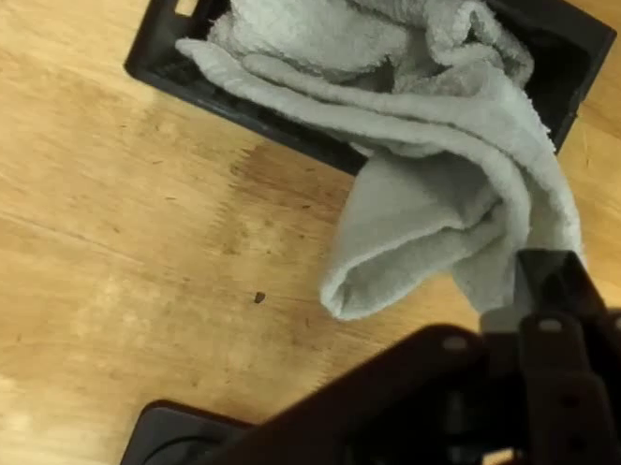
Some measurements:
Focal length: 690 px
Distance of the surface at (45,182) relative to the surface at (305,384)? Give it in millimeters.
164 millimeters
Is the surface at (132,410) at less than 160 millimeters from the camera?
No
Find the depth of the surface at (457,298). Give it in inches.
14.7 inches
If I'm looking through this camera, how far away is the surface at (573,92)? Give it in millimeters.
213 millimeters
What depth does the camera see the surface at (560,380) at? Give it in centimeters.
9.9 centimeters
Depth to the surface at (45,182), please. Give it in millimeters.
347 millimeters
